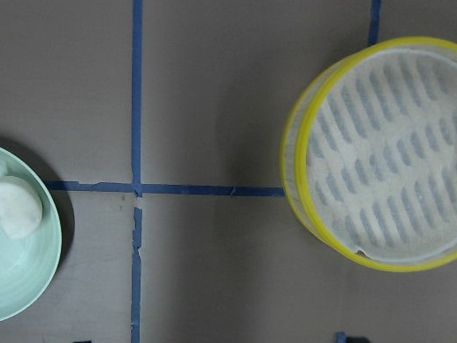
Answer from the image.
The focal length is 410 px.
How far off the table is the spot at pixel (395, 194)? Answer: approximately 28 millimetres
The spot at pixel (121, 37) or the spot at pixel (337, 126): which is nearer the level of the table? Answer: the spot at pixel (121, 37)
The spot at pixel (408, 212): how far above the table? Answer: approximately 28 millimetres
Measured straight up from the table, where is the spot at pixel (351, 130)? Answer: approximately 28 millimetres
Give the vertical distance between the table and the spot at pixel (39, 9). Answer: approximately 0 millimetres
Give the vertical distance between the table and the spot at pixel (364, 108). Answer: approximately 28 millimetres
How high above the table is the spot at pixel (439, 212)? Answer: approximately 27 millimetres
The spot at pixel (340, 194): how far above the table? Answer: approximately 28 millimetres
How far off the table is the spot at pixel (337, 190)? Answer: approximately 28 millimetres
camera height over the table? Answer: approximately 449 millimetres
